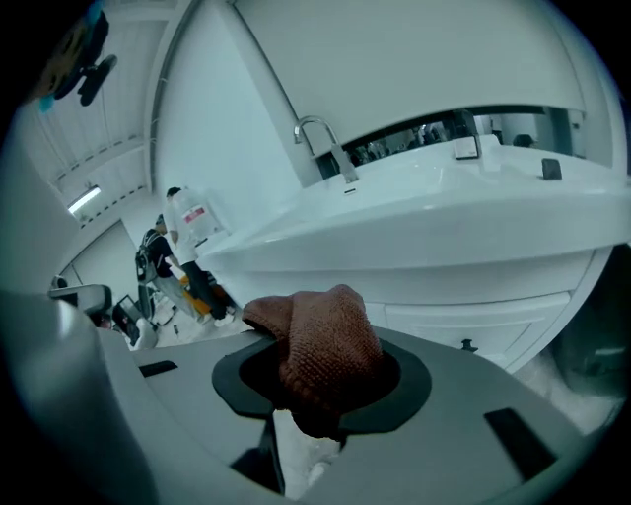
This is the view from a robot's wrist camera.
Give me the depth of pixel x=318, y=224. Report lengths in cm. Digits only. 13.8
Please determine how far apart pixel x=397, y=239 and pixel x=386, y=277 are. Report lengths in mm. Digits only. 82
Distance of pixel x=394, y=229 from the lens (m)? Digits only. 0.099
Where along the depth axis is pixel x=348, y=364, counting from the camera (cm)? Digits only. 6.0
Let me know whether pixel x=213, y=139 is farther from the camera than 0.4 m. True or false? True
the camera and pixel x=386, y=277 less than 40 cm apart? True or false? True
